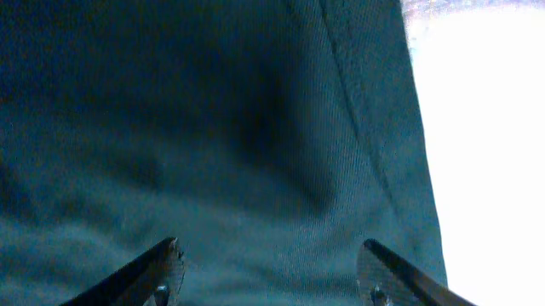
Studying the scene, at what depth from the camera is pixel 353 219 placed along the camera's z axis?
11.9 centimetres

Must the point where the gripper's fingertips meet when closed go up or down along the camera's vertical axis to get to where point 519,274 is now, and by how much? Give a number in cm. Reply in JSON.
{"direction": "down", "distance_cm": 2.0}

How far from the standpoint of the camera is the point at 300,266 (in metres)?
0.136

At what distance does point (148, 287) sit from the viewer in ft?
0.231

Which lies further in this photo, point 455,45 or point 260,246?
point 260,246

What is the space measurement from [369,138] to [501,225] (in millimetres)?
69

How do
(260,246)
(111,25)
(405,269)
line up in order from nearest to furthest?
(405,269), (111,25), (260,246)

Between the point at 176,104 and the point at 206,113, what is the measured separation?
1.2 centimetres

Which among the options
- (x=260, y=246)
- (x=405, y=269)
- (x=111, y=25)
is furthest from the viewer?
(x=260, y=246)

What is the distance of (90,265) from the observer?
157mm

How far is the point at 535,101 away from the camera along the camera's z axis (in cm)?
8.9

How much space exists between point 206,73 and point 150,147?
0.135ft

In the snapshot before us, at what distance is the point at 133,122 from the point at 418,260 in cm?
13.8

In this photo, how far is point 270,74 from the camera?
0.095 metres

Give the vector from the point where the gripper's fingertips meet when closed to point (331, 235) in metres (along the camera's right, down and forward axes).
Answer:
(0.028, 0.003, 0.030)

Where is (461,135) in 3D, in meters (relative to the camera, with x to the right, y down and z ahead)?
(0.068, -0.006, 0.096)

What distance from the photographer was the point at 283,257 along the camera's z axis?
13.4 centimetres

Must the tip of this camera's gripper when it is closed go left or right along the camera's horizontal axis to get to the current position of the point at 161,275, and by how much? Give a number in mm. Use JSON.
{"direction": "left", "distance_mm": 31}

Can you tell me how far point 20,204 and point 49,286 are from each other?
66 millimetres

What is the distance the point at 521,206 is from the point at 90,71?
6.81 inches

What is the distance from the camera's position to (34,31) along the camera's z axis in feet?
0.319

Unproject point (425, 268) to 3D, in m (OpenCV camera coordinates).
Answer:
(0.072, 0.054, 0.127)

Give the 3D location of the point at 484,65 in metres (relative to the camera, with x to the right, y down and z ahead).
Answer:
(0.067, -0.027, 0.085)

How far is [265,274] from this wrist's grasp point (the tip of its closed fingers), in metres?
0.055

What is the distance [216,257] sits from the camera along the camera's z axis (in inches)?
5.53

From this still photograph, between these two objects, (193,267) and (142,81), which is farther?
(193,267)

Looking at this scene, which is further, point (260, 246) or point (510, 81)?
point (260, 246)
